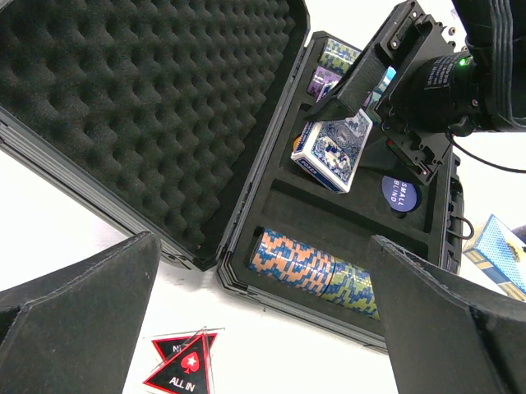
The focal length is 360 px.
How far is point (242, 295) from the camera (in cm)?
31.3
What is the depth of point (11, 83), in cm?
17.5
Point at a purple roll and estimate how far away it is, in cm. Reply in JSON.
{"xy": [323, 77], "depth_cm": 38.6}
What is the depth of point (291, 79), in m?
0.390
